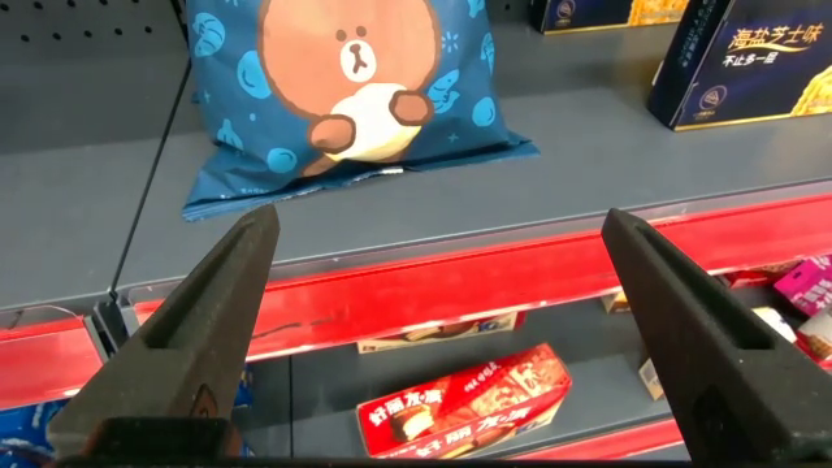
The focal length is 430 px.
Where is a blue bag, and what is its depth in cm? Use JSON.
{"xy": [345, 95], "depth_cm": 22.1}
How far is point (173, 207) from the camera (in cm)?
24.8
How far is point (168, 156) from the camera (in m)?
0.283
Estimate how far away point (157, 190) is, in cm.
25.9
